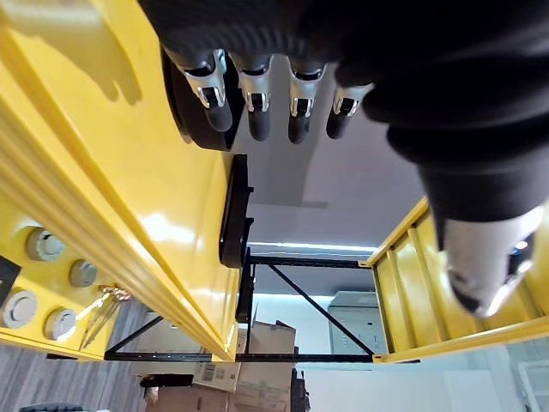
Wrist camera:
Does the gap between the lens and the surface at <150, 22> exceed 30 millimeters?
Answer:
yes
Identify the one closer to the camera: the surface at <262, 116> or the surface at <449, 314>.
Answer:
Between the surface at <449, 314> and the surface at <262, 116>, the nearer to the camera turns out to be the surface at <262, 116>.
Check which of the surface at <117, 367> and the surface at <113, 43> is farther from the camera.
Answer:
Of the pair the surface at <117, 367> and the surface at <113, 43>, the one farther out is the surface at <117, 367>.
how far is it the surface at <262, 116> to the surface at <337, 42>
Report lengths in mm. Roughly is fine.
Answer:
The vector from the surface at <262, 116> to the surface at <337, 42> has a length of 96 millimeters.
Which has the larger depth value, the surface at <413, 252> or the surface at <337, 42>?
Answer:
In terms of distance to the camera, between the surface at <413, 252> and the surface at <337, 42> the larger belongs to the surface at <413, 252>.
